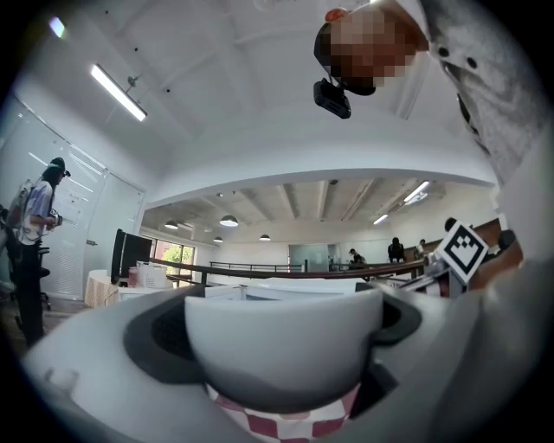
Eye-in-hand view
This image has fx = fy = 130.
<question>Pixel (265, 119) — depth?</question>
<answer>202 centimetres.</answer>
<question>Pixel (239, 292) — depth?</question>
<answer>41 centimetres.</answer>
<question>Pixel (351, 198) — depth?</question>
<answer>494 centimetres.</answer>
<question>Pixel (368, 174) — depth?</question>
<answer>142 centimetres.</answer>
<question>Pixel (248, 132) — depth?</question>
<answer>200 centimetres.</answer>
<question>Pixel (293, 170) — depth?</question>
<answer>154 centimetres.</answer>
